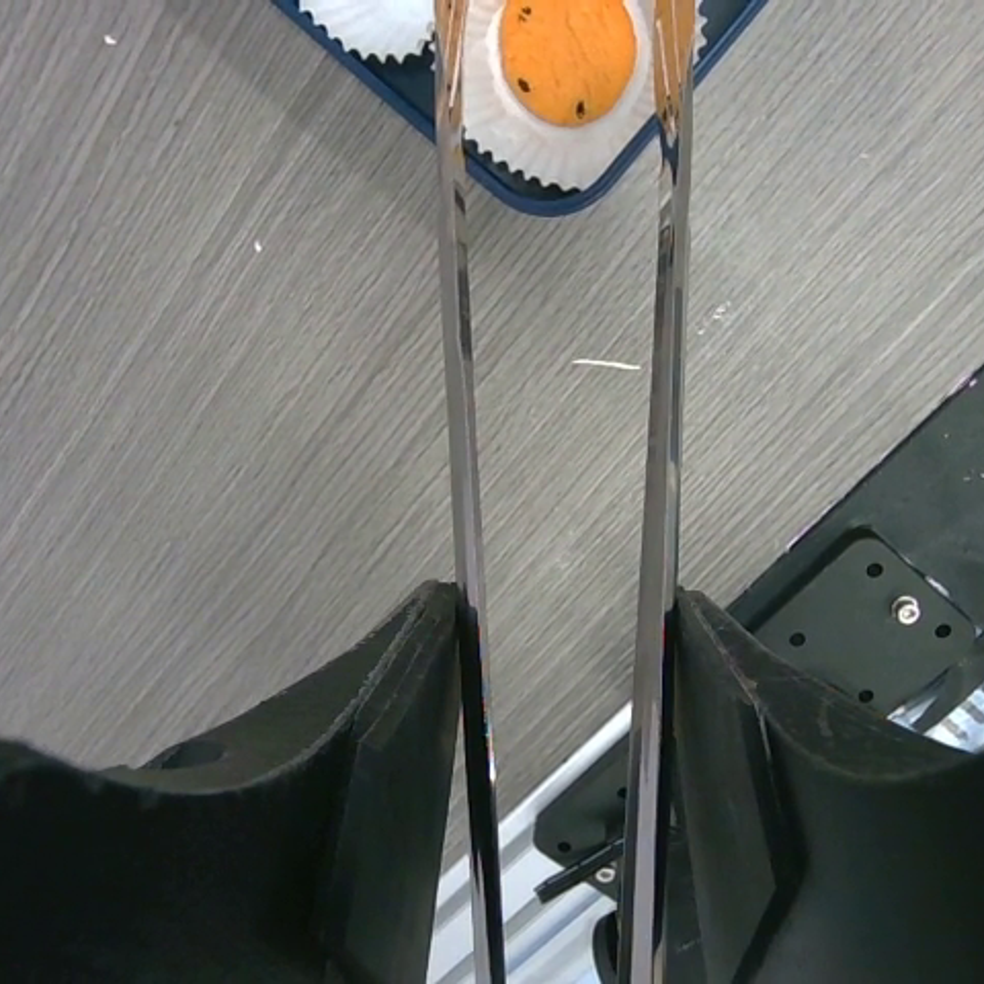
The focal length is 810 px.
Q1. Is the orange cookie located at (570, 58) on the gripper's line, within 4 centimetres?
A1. yes

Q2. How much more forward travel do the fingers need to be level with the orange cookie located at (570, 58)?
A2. roughly 17.5 centimetres

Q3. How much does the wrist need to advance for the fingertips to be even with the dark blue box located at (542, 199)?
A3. roughly 12.0 centimetres

